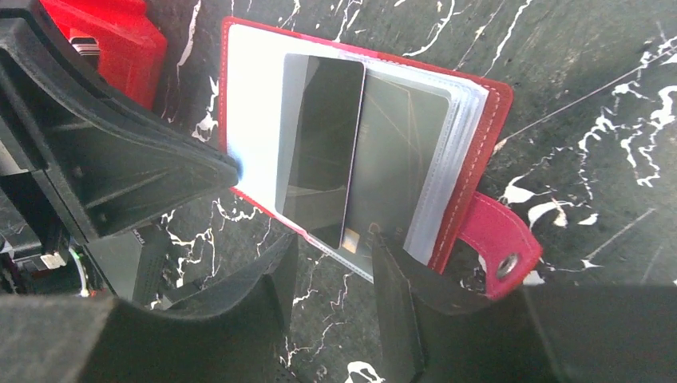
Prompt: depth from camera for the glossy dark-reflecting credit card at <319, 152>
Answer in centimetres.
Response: 17.0 centimetres.

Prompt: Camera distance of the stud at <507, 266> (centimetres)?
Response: 11.5 centimetres.

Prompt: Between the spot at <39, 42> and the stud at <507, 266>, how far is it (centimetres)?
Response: 18.9 centimetres.

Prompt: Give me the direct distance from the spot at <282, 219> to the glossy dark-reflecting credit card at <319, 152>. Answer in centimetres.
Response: 5.1 centimetres.

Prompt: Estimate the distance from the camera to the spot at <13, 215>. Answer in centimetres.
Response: 13.7 centimetres.

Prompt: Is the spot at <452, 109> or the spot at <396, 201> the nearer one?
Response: The spot at <452, 109>.

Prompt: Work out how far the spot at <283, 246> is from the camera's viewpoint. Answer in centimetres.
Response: 12.3 centimetres.

